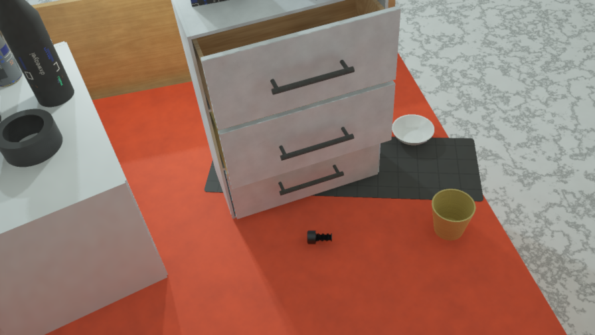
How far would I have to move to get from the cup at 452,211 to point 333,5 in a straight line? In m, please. 0.53 m
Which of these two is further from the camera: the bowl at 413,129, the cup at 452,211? the bowl
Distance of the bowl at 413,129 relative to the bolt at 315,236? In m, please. 0.44 m
